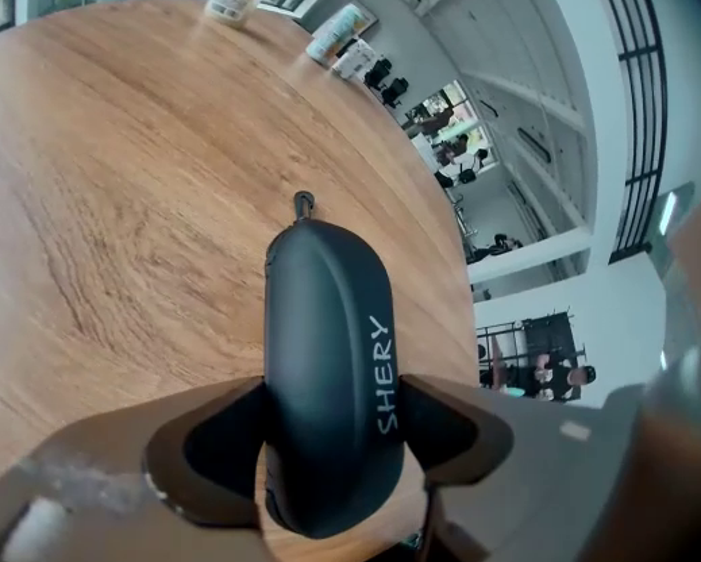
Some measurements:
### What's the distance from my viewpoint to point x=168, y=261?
3.0 inches

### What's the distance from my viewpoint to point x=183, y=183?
3.5 inches

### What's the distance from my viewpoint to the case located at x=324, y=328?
3.8 inches

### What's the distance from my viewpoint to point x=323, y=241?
4.1 inches

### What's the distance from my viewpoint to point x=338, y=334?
3.8 inches

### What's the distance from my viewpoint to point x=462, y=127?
138.8 inches

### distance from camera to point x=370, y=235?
8.8 inches

